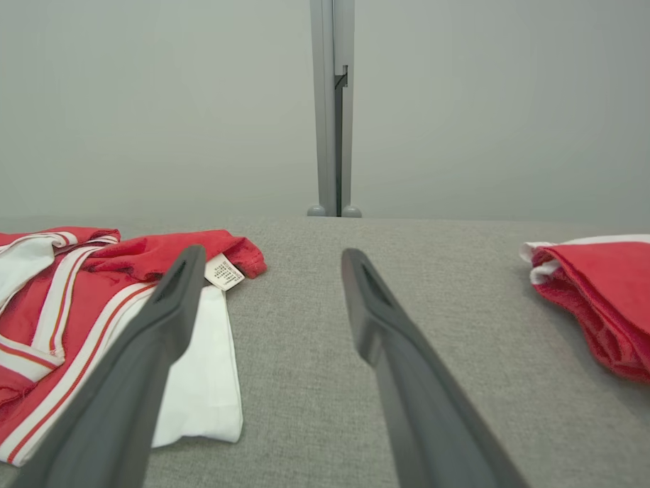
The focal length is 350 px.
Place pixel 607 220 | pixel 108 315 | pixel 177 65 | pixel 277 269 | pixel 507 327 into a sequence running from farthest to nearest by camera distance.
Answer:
pixel 607 220, pixel 177 65, pixel 277 269, pixel 507 327, pixel 108 315

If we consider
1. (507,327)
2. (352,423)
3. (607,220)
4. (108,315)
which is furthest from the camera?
(607,220)

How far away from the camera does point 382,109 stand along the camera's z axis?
24.34 inches

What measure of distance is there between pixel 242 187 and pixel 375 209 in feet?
0.909

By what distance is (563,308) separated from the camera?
26.9 centimetres

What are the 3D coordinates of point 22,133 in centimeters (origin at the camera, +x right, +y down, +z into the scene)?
(-69.9, -25.8, 70.6)

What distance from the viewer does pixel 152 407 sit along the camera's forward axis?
64mm

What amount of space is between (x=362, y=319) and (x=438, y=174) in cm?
62.9

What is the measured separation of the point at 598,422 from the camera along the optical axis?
19.3 centimetres

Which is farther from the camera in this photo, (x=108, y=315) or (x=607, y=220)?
(x=607, y=220)

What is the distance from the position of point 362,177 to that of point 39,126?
726 millimetres

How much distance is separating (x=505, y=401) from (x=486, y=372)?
2.0 cm

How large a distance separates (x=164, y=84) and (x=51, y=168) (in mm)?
390

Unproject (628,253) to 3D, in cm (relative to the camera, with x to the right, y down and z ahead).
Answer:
(20.4, 0.7, 25.8)

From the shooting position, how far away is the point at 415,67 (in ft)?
1.903

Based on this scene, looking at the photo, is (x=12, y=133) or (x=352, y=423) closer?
(x=352, y=423)

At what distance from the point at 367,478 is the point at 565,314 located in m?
0.186

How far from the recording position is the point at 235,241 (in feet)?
0.941

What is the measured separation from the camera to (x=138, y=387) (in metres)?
0.060

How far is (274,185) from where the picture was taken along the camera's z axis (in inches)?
28.00

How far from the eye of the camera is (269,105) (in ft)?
2.078

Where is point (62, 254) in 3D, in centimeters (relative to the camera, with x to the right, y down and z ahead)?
(-23.1, 1.0, 27.7)

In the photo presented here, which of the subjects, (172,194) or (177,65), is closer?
(177,65)
